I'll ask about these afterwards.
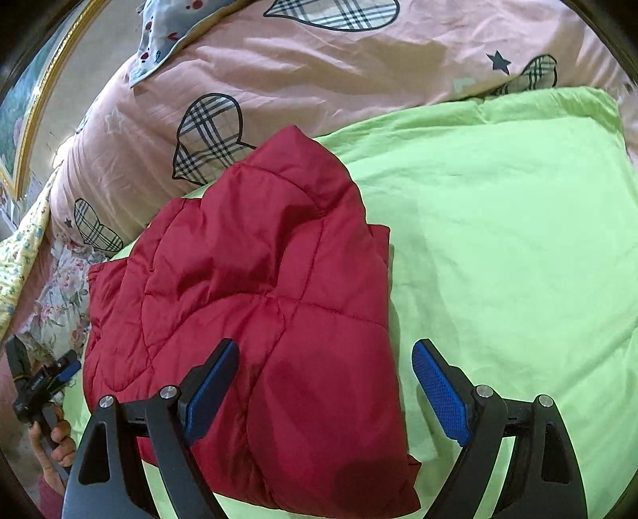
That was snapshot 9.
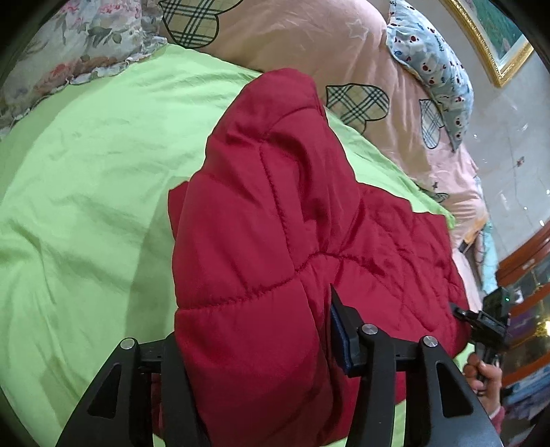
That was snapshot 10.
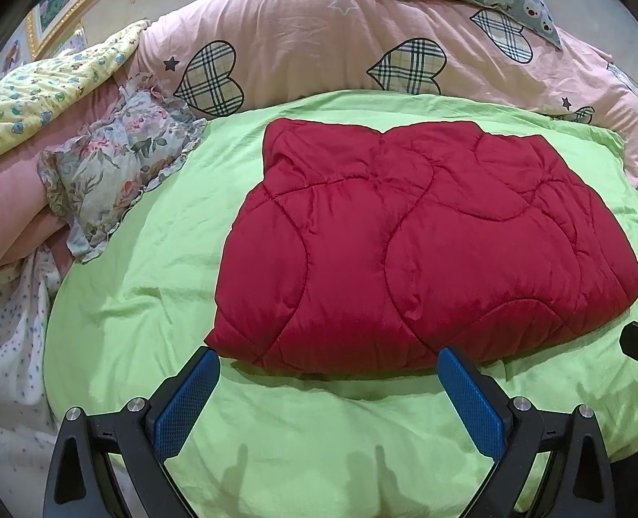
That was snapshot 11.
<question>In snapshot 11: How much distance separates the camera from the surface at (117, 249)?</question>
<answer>Roughly 40.6 centimeters</answer>
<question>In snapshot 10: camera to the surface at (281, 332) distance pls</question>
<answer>Roughly 8.0 centimeters</answer>
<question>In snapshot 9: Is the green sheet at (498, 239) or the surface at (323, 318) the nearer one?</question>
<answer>The surface at (323, 318)</answer>
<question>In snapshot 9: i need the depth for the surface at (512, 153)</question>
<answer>Roughly 20.4 centimeters</answer>
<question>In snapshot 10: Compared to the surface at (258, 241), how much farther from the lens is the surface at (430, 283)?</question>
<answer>Roughly 13.8 centimeters</answer>
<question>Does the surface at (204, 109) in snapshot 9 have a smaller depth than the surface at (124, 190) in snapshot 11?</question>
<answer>Yep</answer>
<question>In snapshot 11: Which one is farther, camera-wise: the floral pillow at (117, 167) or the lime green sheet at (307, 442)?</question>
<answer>The floral pillow</answer>
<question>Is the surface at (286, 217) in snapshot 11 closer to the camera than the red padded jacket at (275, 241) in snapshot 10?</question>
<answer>Nope</answer>
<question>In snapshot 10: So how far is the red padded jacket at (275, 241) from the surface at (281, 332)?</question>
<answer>Roughly 4.0 centimeters</answer>
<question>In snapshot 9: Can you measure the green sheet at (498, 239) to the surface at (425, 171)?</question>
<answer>Roughly 12.1 centimeters</answer>
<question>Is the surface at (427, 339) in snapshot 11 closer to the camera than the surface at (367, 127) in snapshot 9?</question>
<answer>Yep</answer>
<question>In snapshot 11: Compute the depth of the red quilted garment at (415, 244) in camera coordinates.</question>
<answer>Roughly 20.4 centimeters</answer>
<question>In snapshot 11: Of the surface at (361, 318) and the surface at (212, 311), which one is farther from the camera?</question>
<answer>The surface at (212, 311)</answer>
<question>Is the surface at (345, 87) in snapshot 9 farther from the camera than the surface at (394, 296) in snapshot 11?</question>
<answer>Yep</answer>
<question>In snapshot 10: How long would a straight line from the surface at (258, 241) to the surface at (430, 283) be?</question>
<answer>Roughly 26.4 centimeters</answer>
